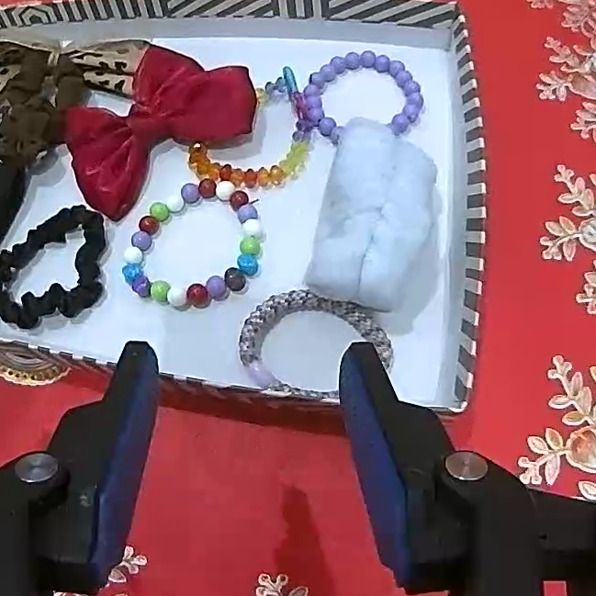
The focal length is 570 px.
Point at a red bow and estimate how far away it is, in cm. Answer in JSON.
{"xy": [180, 100], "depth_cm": 30.1}
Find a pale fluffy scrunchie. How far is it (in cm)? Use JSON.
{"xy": [374, 224], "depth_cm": 22.2}
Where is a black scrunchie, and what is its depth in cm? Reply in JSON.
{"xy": [58, 299], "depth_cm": 25.8}
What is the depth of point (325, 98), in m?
0.311
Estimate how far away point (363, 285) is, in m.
0.220
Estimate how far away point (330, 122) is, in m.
0.294
